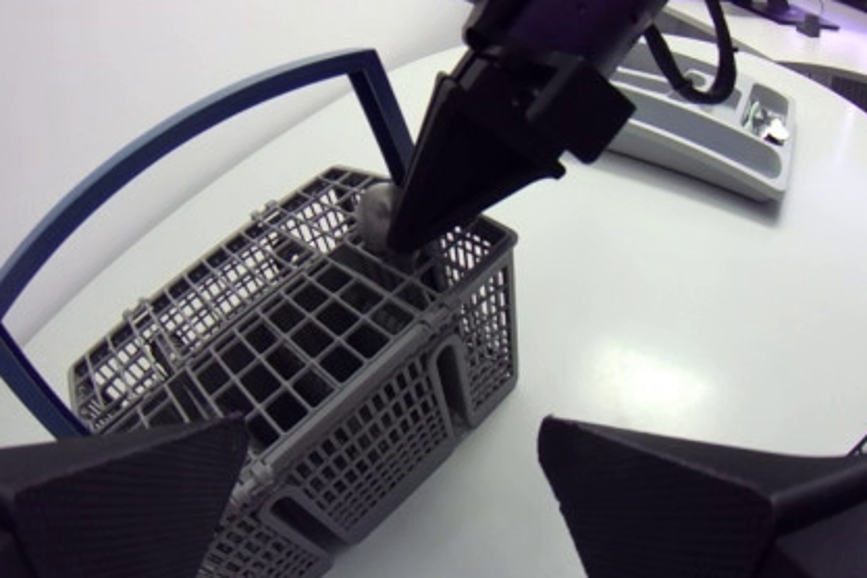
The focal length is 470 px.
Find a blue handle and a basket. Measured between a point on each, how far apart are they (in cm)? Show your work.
Blue handle: at (354, 63), depth ≈ 18.7 cm
Basket: at (298, 335), depth ≈ 20.0 cm
Offset across the image ≈ 12.2 cm
Depth offset = 20.0 - 18.7 = 1.3 cm
Distance = √(offset across the image² + depth offset²) = √(12.2² + 1.3²) = 12.3 cm
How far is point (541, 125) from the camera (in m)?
0.106
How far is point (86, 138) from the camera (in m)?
0.475
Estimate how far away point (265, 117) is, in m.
0.666
